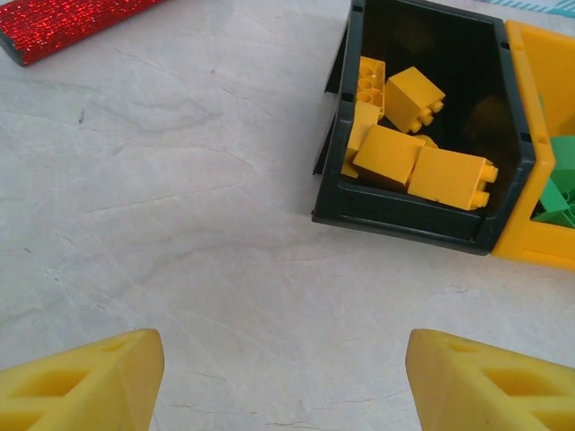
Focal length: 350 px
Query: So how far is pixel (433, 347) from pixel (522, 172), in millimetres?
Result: The distance separating pixel (433, 347) and pixel (522, 172) is roughly 178 mm.
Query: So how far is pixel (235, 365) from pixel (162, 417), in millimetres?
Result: The distance separating pixel (235, 365) and pixel (162, 417) is roughly 46 mm.
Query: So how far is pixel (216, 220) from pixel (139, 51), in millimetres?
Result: The distance separating pixel (216, 220) and pixel (139, 51) is roughly 179 mm.
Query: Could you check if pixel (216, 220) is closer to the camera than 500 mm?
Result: yep
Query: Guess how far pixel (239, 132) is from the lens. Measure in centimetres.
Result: From the viewpoint of this photo, pixel (239, 132) is 28.2 cm away.
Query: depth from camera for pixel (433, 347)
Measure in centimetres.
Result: Seen from the camera, pixel (433, 347) lies at a depth of 7.8 cm.
